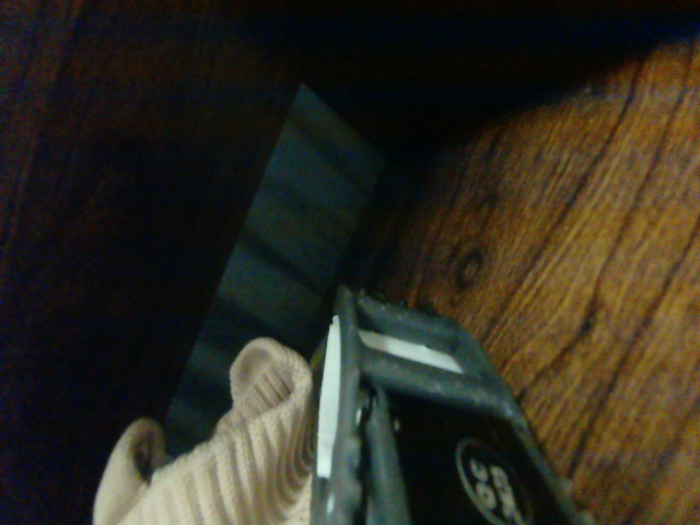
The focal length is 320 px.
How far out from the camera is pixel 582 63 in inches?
4.70
